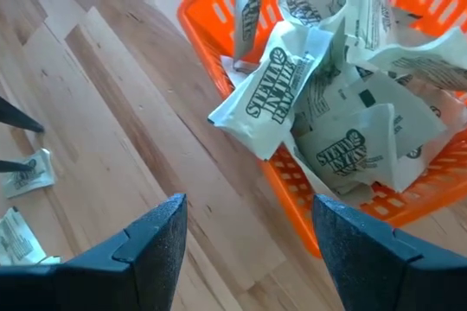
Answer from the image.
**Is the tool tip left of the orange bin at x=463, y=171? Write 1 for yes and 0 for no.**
1

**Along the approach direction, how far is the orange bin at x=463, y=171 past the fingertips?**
Around 7 mm forward.

